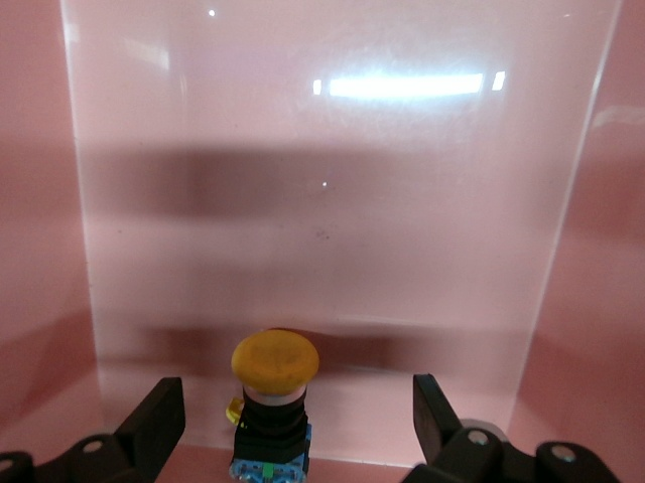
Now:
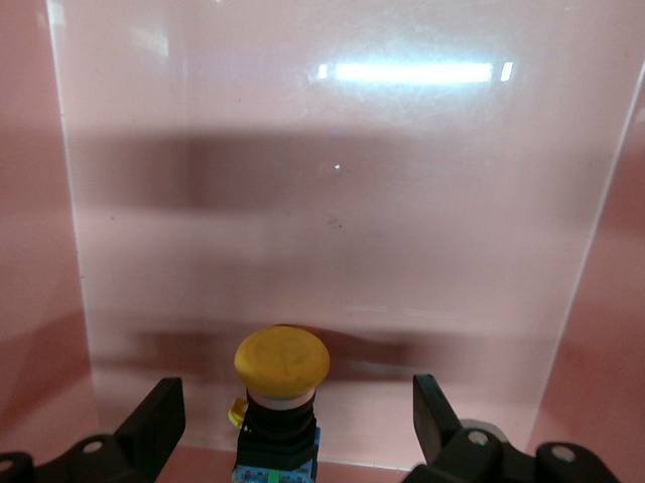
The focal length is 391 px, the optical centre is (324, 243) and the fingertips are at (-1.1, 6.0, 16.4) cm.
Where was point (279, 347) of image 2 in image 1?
[273, 348]
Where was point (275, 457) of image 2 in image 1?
[269, 451]
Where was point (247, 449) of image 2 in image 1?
[243, 443]
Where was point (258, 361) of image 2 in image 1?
[253, 362]
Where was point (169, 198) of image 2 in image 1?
[171, 209]
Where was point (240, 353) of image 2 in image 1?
[236, 355]
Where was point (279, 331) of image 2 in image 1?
[273, 334]
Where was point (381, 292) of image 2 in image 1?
[366, 296]
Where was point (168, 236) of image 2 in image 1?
[171, 244]
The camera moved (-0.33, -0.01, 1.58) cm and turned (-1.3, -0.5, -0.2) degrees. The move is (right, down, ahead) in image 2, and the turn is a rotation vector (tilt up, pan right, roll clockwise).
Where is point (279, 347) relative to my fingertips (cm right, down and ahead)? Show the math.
Same point in image 1: (273, 348)
Lens distortion: small
With the camera's turn undone = (273, 348) rotated by (1.3, 0.5, 0.2) degrees = (276, 338)
Shift in y = 338 - 347 = -9 px, too small to triangulate
Estimated depth ~ 16.5 cm
Right of the camera = (x - centre x) * depth / focal length = (279 - 324) * 16.5 / 391 = -1.9 cm
Down from the camera = (y - centre y) * depth / focal length = (347 - 243) * 16.5 / 391 = 4.4 cm
From the fingertips = (right, down, depth) - fingertips = (-1.9, 4.4, 16.5) - (-1.1, 6.0, 16.4) = (-0.8, -1.6, 0.1) cm
Is that point where the fingertips would close? maybe
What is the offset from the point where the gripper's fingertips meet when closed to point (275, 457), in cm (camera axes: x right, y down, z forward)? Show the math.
Same point in image 1: (269, 451)
Lens distortion: small
With the camera's turn undone = (269, 451) rotated by (1.3, 0.5, 0.2) degrees = (272, 439)
Shift in y = 439 - 457 = -18 px
Pixels from centre = 439 - 243 = 196 px
Depth = (focal length * move down - pixels from centre * move ahead) / shift = (391 * (-0.01) - 196 * 1.58) / (-18) = (-3.91 - 309.68) / (-18) = -313.59 / (-18) = 17.4 cm
Right of the camera = (x - centre x) * depth / focal length = (275 - 324) * 17.4 / 391 = -2.2 cm
Down from the camera = (y - centre y) * depth / focal length = (457 - 243) * 17.4 / 391 = 9.5 cm
From the fingertips = (right, down, depth) - fingertips = (-2.2, 9.5, 17.4) - (-1.1, 6.0, 16.4) = (-1.1, 3.5, 1.0) cm
Is that point where the fingertips would close? no
